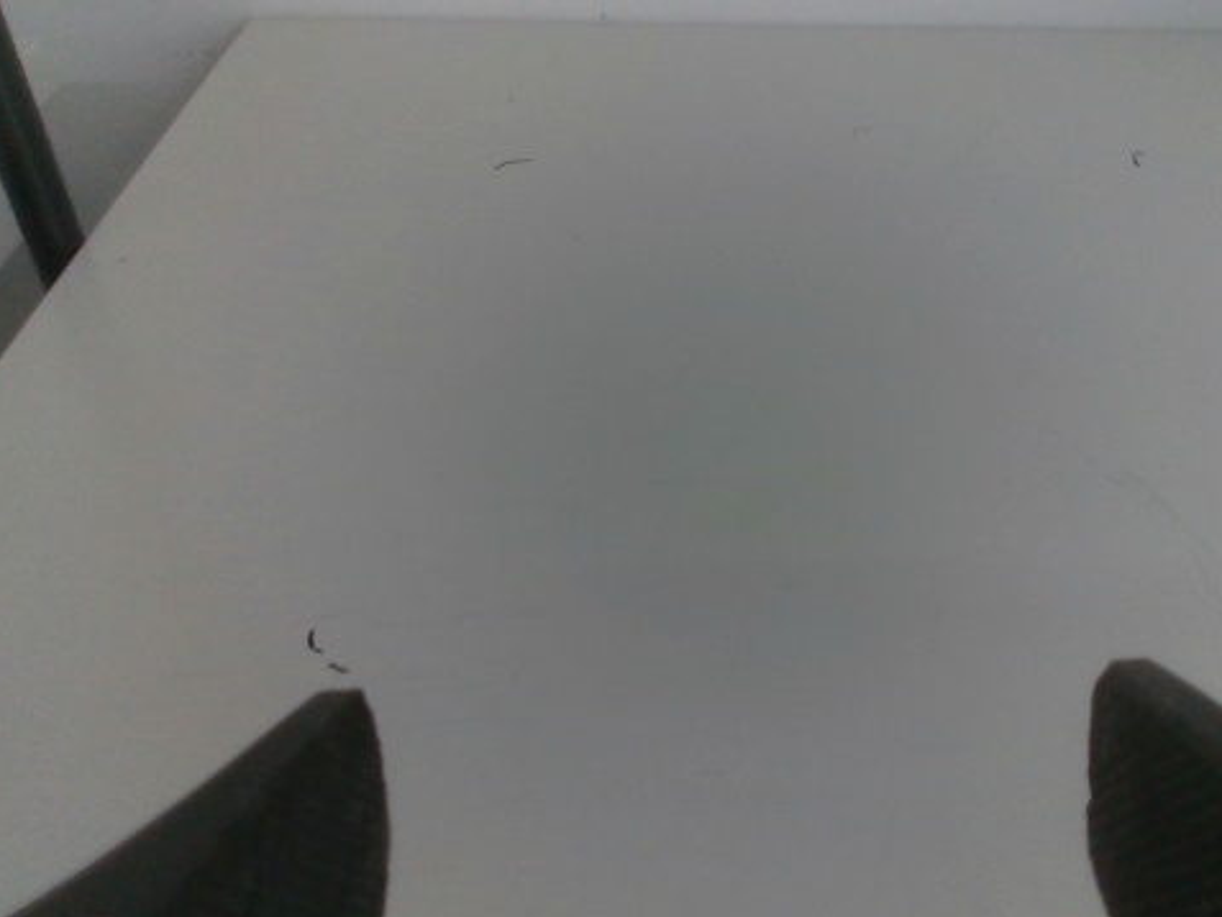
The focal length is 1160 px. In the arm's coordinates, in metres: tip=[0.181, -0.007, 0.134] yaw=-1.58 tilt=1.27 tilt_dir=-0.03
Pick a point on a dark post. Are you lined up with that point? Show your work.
Dark post: at (6, 142)
Where the gripper would land if lowered straight down: below the image
Error right in the image ~ -0.232 m
Error up in the image ~ 0.301 m
Image right, in the arm's axes = (cos(yaw), sin(yaw)) = (cos(-1.58), sin(-1.58)) = (-0.009, -1.000)
Image up, in the arm's axes = (-sin(yaw), cos(yaw)) = (1.000, -0.009)
Move = error right * image right + error up * image up = -0.232 * (-0.009, -1.000) + 0.301 * (1.000, -0.009) = (0.303, 0.229) m
Goal = tip + move = (0.181, -0.007) + (0.303, 0.229) = (0.484, 0.222) m
Distance to move = sqrt(0.303**2 + 0.229**2) = 0.380 m
Lined up (within 0.02 m)? 0.380 >= 0.02, so no
